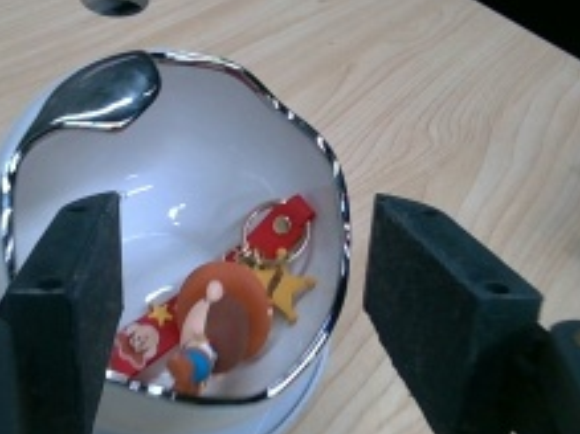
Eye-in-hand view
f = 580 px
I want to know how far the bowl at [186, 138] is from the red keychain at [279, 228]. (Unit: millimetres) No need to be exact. About 53 mm.
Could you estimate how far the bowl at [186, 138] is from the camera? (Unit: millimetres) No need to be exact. About 232 mm.
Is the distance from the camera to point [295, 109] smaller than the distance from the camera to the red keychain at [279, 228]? No.
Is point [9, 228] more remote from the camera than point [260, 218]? No.
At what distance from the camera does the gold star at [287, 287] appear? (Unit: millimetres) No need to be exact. About 232 mm.
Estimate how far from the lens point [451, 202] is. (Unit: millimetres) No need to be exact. About 353 mm.
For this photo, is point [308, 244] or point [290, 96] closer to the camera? Point [308, 244].
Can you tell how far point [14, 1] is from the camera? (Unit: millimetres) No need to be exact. About 360 mm.
